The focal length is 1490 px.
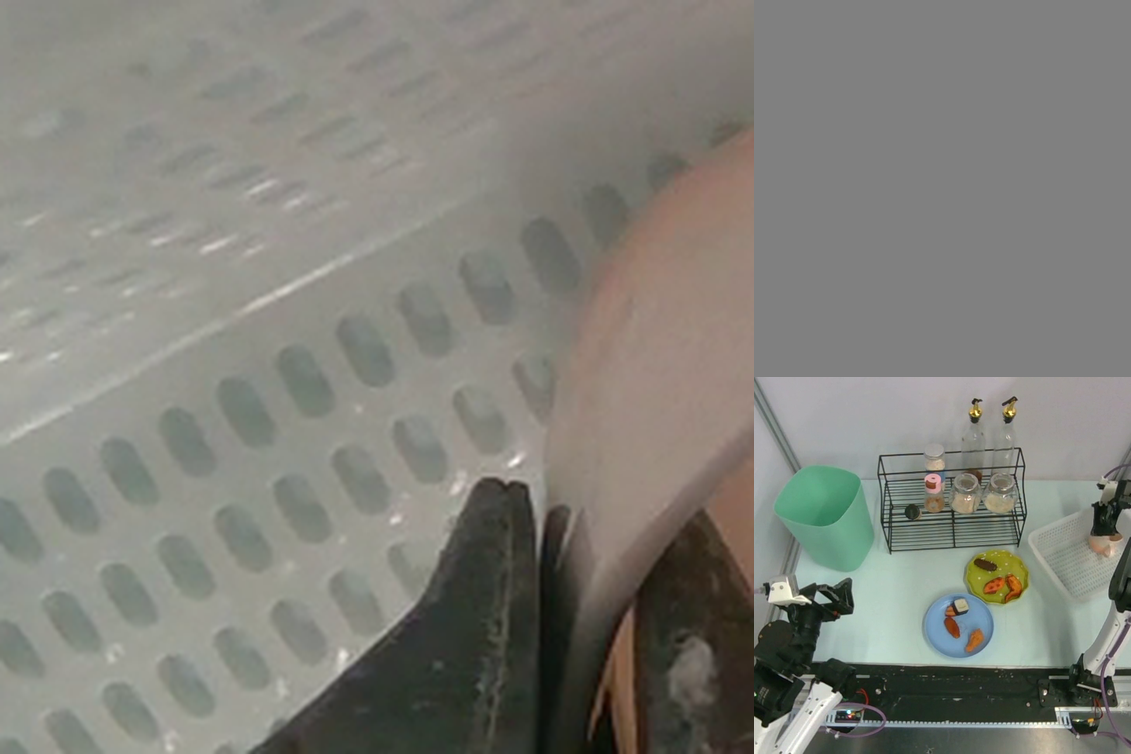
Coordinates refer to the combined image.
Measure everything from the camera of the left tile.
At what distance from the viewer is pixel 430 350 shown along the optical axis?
0.212 meters

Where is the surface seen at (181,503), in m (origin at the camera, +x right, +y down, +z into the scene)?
(-0.027, 0.018, 0.223)

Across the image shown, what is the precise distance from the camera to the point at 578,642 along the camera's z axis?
0.330 ft

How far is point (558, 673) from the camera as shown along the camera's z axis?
10.1 cm

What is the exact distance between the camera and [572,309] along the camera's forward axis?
20.8cm

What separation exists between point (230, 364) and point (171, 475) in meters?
0.019

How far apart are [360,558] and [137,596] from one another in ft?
0.111

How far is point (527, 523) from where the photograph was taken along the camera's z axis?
0.125 metres

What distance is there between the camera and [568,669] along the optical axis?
0.100 meters

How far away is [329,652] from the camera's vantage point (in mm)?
226

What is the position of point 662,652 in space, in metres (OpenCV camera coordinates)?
(0.019, 0.018, 0.095)

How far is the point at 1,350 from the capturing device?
0.631 feet

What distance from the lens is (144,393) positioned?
0.719ft

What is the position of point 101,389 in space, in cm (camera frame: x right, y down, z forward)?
(-3.8, 0.2, 21.9)
